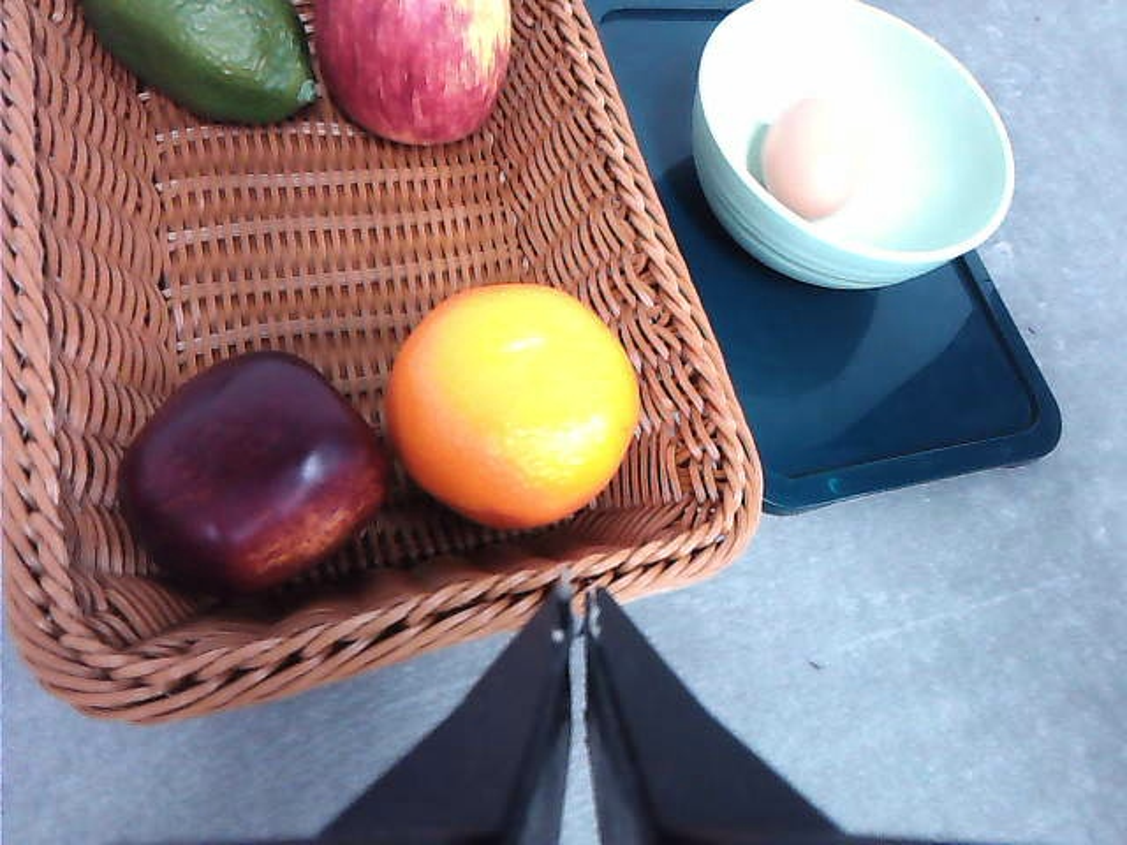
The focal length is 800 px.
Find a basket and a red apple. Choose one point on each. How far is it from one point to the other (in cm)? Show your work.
Basket: at (173, 242), depth ≈ 28.3 cm
Red apple: at (412, 69), depth ≈ 27.7 cm
Difference across the image ≈ 10.4 cm
Depth difference = 28.3 - 27.7 = 0.6 cm
Straight-line distance = √(difference across the image² + depth difference²) = √(10.4² + 0.6²) = 10.4 cm
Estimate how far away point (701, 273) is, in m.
0.350
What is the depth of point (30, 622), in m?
0.181
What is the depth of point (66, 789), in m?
0.222
